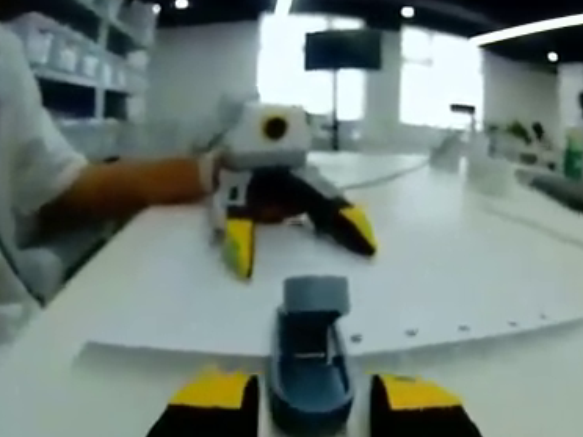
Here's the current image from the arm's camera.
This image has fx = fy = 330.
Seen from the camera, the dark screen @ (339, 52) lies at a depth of 2.13 m.
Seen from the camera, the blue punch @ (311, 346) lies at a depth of 0.12 m.
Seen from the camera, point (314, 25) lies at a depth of 4.05 m.
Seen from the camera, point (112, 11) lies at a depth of 2.09 m.
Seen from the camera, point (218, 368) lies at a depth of 0.14 m.
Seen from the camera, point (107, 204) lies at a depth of 0.41 m.
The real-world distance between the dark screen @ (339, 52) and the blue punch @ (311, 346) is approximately 2.37 m.
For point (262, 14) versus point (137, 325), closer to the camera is point (137, 325).
